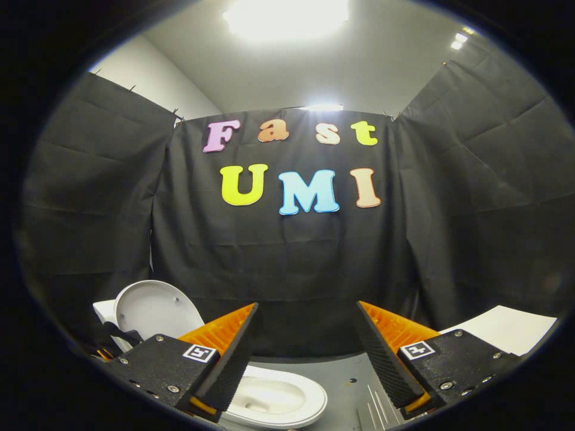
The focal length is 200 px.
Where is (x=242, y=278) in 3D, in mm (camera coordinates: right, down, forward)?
(-259, 397, 1022)

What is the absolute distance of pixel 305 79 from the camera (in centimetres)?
204.2

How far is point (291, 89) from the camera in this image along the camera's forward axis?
7.432ft

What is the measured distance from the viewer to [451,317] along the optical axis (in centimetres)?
52.8

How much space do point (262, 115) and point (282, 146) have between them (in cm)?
42.9

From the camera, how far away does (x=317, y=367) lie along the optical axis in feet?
2.643

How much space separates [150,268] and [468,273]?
5.805 ft

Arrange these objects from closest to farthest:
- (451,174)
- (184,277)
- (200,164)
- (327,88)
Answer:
(451,174), (184,277), (200,164), (327,88)

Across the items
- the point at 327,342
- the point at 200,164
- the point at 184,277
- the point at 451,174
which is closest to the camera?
the point at 451,174

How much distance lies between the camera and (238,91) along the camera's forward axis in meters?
2.322

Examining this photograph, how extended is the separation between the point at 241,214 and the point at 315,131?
834mm

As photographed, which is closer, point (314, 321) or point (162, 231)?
point (314, 321)

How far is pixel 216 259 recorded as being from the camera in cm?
106.2

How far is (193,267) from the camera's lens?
1049 millimetres

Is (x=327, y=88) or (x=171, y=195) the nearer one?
(x=171, y=195)

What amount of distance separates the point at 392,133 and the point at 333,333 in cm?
163.7

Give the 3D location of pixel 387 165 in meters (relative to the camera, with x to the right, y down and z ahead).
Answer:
(0.664, -0.400, 1.169)

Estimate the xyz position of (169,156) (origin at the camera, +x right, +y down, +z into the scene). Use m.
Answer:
(-0.899, -0.508, 1.218)

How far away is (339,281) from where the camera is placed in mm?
986

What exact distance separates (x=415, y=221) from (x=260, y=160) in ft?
3.410

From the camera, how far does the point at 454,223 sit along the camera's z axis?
0.672 m

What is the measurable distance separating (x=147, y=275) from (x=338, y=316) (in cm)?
122.8

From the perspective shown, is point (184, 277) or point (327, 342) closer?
point (327, 342)
